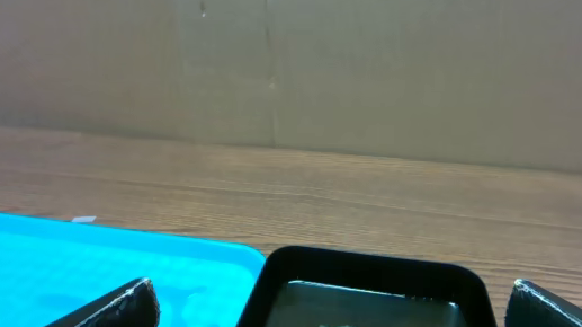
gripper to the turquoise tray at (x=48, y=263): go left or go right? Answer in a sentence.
I'd say left.
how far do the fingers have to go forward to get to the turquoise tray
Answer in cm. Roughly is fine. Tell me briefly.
Roughly 22 centimetres.
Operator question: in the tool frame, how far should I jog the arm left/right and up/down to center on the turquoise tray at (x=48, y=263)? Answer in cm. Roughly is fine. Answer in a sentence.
It's 29 centimetres left and 17 centimetres down in the gripper's frame.
